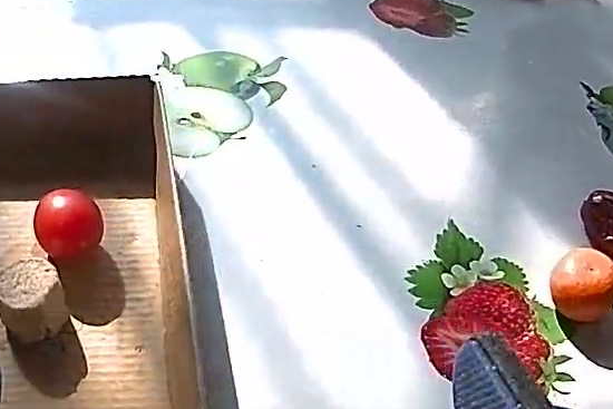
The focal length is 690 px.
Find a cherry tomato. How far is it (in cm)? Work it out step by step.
Location: (67, 221)
Edges: (33, 224), (103, 224)
Span in the image = 103 - 33 = 70 px
Physical span ≈ 2.9 cm
Depth = focal length * physical span / span in the image = 690 * 2.9 / 70 = 28.6 cm
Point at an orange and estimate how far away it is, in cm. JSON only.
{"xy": [587, 281], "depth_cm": 25.7}
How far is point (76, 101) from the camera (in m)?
0.328
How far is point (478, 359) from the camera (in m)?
0.106
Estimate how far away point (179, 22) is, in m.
0.432
